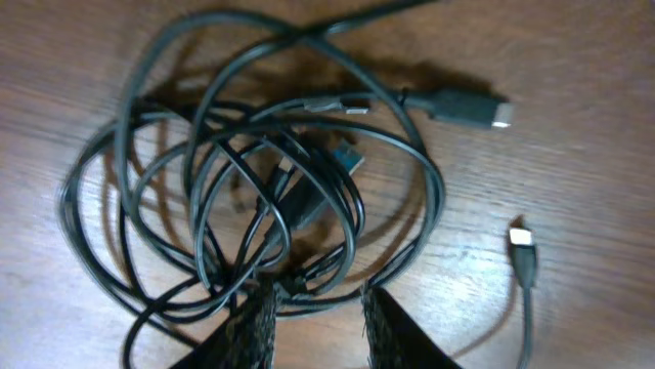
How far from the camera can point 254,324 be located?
7.0 cm

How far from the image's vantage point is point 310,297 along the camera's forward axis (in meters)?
0.166

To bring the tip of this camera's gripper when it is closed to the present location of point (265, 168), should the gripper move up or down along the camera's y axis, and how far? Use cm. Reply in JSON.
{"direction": "up", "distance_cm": 4.1}

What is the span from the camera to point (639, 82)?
116 mm

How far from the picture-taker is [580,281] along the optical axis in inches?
6.15

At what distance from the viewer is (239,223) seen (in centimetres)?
16.1

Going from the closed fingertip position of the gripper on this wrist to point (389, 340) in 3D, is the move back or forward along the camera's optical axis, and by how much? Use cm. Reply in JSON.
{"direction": "back", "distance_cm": 2.4}

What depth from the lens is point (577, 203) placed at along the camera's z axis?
139mm

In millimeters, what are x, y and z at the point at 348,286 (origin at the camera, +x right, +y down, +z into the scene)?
(10, 53, 173)

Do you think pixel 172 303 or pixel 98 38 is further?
pixel 172 303

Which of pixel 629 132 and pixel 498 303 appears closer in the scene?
pixel 629 132

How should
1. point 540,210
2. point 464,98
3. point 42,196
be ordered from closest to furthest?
point 464,98 → point 540,210 → point 42,196

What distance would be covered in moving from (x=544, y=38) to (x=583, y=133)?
0.041 m

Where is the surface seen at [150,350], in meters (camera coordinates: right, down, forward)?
(-0.116, 0.108, 0.215)

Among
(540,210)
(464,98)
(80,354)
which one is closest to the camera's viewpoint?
(464,98)

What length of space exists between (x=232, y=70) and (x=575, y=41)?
0.122 metres

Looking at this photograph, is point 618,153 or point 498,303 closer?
point 618,153

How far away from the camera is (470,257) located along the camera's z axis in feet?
0.514

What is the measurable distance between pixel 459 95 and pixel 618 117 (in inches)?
2.38

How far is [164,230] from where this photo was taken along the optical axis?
0.554 ft

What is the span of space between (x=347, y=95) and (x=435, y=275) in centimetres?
9.8

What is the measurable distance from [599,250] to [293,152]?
14.3cm

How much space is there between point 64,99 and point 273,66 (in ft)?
0.310

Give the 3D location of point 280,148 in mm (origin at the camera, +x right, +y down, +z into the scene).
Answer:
(-18, -14, 126)

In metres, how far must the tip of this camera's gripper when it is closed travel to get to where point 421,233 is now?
0.069

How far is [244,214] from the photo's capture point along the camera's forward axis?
159 millimetres

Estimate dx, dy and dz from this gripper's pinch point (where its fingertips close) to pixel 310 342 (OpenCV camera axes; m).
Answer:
(-0.010, 0.059, 0.100)
